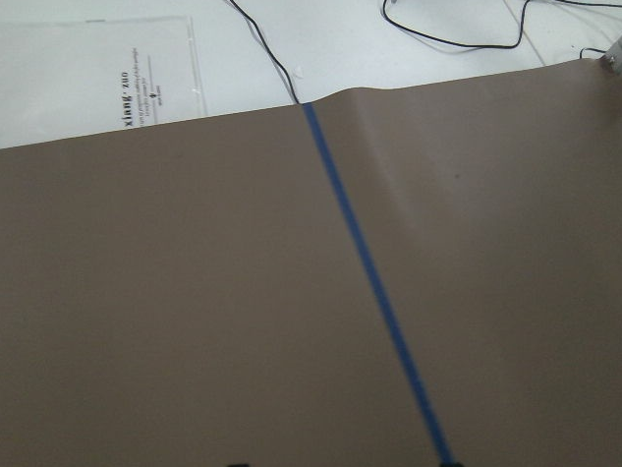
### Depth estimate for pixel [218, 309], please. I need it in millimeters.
approximately 372 millimeters

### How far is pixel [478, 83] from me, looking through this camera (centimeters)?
approximately 50.2 centimeters

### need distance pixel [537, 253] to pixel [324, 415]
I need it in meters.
approximately 0.243 meters

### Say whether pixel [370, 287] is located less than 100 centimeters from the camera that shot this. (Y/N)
Y

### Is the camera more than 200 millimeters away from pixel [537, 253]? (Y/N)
Y

